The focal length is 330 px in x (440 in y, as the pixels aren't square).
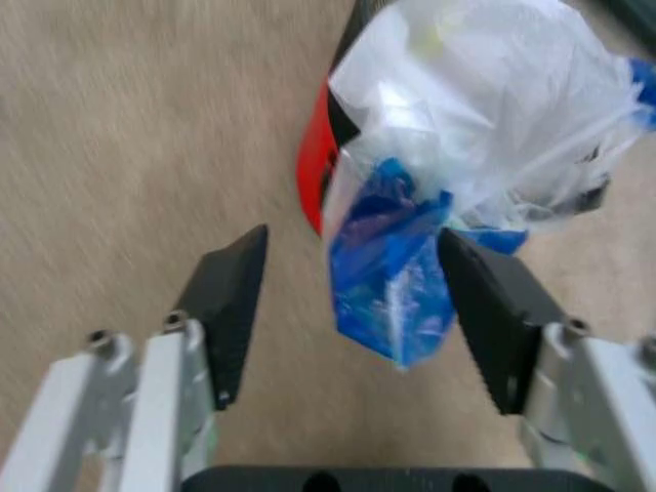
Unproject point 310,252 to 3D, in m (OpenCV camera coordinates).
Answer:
(-0.023, 0.004, 0.488)

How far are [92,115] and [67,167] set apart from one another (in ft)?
0.190

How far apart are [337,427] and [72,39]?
20.03 inches

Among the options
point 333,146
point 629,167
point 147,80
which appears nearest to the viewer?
point 333,146

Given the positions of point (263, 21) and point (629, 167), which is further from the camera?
point (629, 167)

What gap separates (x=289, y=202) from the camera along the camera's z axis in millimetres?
488

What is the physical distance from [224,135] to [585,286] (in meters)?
0.750

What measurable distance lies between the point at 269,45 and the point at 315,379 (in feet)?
1.252

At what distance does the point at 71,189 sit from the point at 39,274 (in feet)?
0.258

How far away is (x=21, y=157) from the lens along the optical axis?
369 millimetres

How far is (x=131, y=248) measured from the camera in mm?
398

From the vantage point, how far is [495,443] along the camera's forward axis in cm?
55.5

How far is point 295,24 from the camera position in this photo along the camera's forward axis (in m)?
0.534

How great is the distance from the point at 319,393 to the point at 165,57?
0.404m

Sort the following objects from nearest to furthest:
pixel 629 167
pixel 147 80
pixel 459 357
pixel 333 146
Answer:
pixel 333 146 < pixel 147 80 < pixel 459 357 < pixel 629 167

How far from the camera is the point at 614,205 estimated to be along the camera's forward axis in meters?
0.791

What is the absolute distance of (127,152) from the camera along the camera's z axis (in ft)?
1.362

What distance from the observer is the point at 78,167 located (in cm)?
39.1

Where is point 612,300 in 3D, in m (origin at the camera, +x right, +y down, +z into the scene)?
(0.626, 0.084, 0.723)

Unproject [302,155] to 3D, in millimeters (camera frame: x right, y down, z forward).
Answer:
(-32, -98, 464)

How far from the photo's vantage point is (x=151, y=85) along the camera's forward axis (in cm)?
44.0

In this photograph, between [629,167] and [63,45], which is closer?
[63,45]
